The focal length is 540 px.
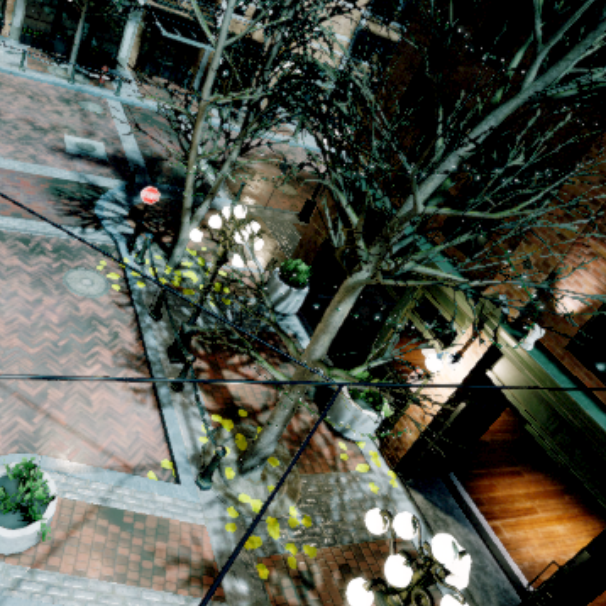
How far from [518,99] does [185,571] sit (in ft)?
24.5

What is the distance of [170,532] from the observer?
8.32m

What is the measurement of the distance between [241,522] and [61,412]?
11.3 ft

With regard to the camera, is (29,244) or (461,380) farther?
(29,244)

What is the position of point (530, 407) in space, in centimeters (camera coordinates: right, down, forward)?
(348, 154, 948)

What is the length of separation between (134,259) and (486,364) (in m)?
8.05

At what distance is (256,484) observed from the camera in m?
9.68

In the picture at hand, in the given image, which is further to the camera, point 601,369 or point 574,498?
point 574,498

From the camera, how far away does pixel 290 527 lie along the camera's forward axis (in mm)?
9392

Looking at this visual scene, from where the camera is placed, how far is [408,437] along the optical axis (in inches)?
440

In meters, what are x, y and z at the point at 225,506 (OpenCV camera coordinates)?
(-1.30, 3.19, 9.08)

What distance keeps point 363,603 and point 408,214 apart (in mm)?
4121

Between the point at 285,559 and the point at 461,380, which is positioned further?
the point at 461,380

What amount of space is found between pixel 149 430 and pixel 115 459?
872 millimetres

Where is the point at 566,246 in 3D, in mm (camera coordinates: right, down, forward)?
(3834, -919, 8692)

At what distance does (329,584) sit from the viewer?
9.00 m

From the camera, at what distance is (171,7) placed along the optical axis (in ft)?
75.5

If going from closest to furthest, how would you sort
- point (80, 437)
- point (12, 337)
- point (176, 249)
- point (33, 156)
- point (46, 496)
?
point (46, 496) < point (80, 437) < point (12, 337) < point (176, 249) < point (33, 156)

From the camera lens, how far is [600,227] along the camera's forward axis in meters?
8.56

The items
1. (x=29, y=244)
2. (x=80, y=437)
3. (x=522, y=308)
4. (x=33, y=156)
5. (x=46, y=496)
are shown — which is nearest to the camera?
(x=522, y=308)

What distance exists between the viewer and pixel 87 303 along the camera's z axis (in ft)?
37.0

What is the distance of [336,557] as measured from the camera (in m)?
9.43

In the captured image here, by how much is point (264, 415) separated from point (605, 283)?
20.4 feet
